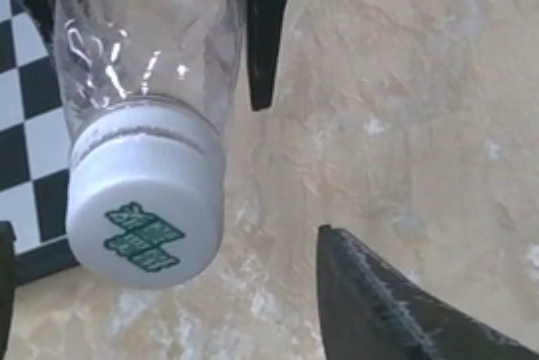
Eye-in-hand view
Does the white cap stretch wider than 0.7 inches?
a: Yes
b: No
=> a
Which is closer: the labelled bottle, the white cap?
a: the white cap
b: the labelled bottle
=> a
